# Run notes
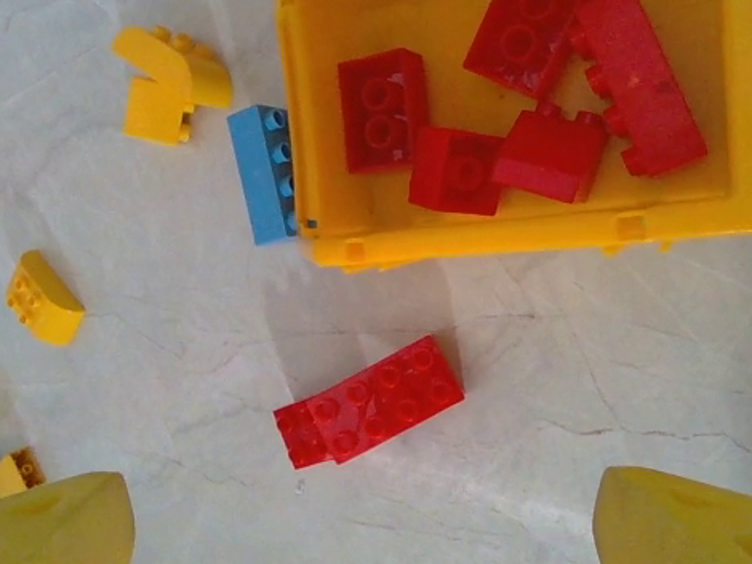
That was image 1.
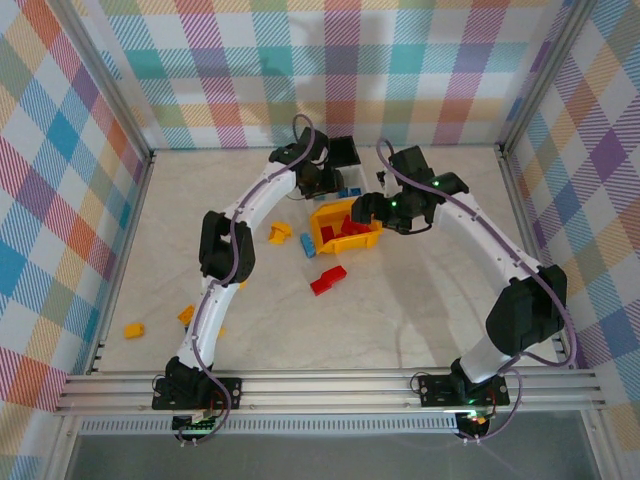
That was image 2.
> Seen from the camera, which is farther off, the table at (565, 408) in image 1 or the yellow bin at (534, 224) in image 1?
the table
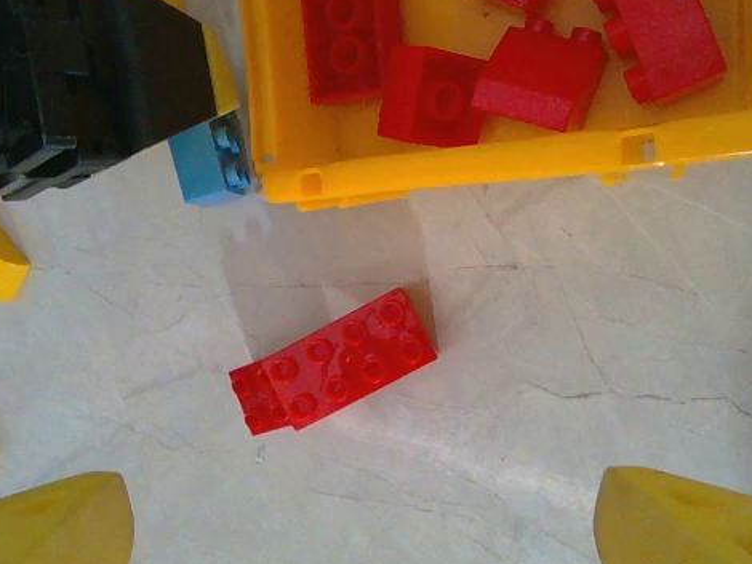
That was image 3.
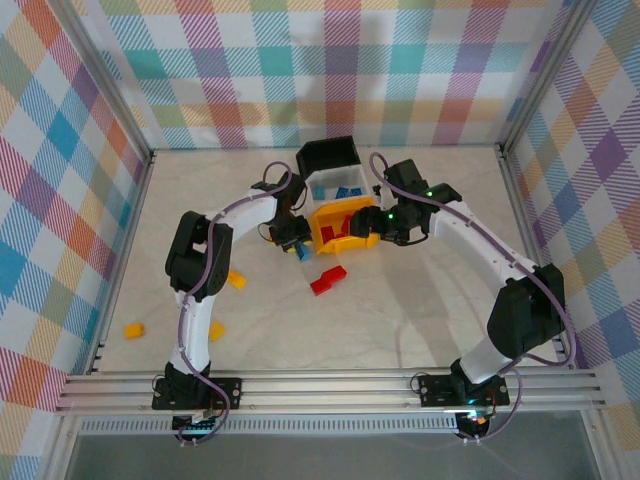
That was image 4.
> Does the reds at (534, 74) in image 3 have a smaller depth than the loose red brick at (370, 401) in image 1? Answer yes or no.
yes
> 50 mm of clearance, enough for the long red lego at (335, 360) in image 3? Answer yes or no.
yes
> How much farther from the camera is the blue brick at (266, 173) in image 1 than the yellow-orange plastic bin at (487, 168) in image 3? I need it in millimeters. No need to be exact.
130 mm
